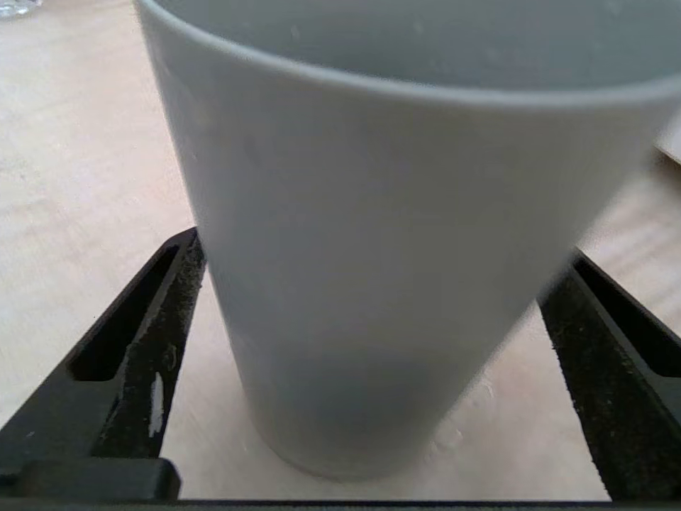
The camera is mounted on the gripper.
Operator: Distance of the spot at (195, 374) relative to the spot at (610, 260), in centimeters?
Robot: 16.5 centimeters
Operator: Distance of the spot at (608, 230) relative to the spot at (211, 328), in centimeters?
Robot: 17.1 centimeters
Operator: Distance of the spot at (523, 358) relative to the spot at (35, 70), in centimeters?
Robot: 31.0 centimeters
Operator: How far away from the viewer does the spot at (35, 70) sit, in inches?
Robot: 10.7 inches
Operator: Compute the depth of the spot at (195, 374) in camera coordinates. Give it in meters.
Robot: 0.136 meters
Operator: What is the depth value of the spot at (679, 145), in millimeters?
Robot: 227 millimeters
